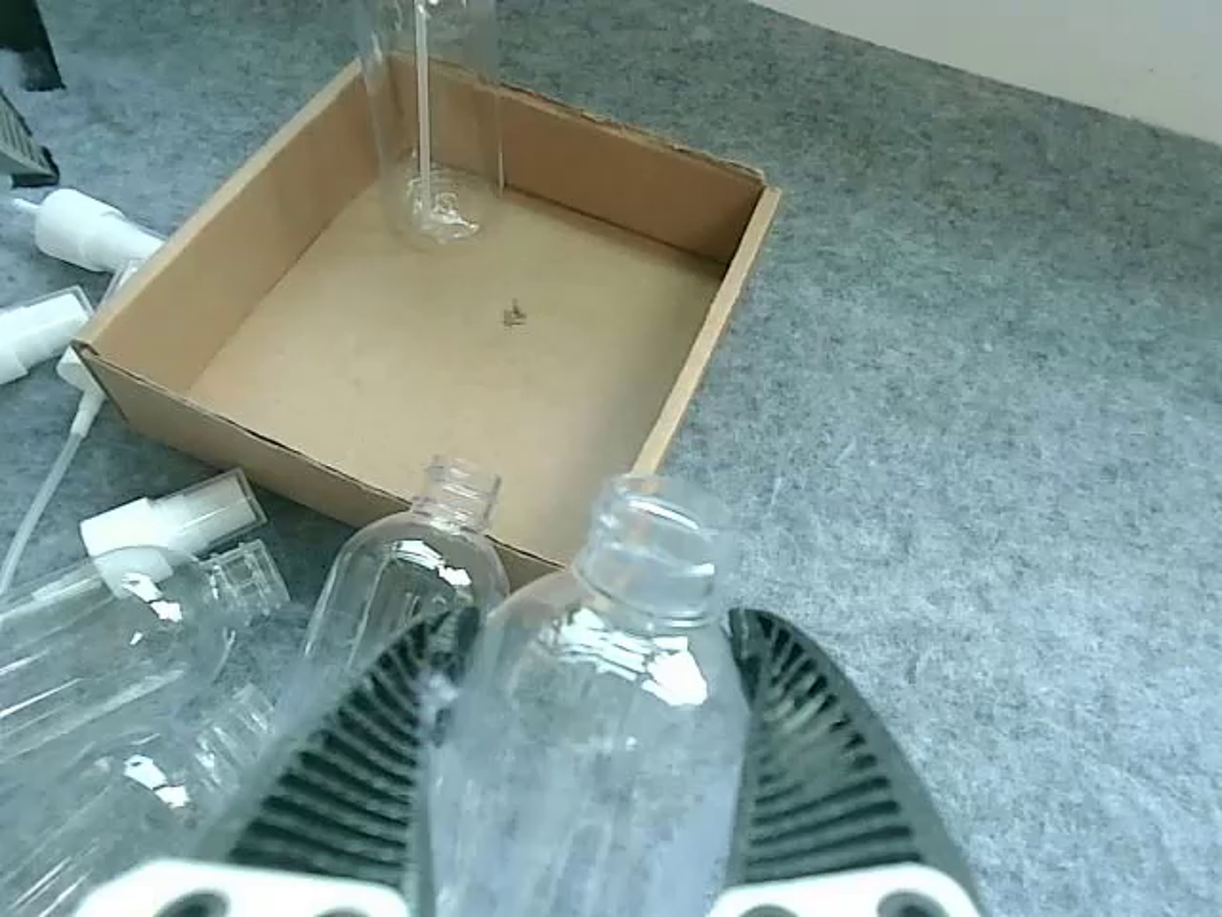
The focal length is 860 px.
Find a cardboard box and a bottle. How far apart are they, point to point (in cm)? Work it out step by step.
Cardboard box: pixel (308, 352), depth ≈ 27.9 cm
Bottle: pixel (111, 640), depth ≈ 22.5 cm
Difference in the image plane ≈ 8.7 cm
Depth difference = 27.9 - 22.5 = 5.4 cm
Total distance = √(difference in the image plane² + depth difference²) = √(8.7² + 5.4²) = 10.2 cm
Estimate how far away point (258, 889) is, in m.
0.069
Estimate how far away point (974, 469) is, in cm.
28.5
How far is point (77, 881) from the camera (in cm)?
19.6
